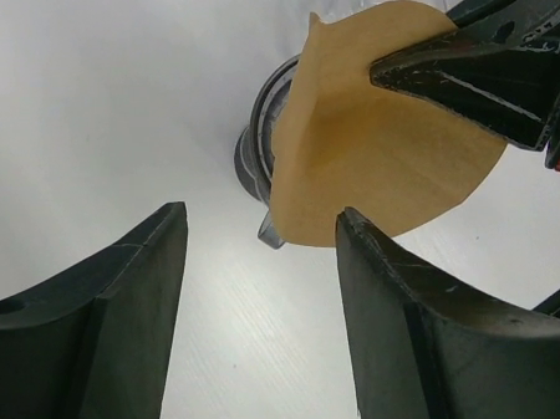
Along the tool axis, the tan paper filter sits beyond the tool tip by 6.5 cm.
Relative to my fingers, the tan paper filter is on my right.
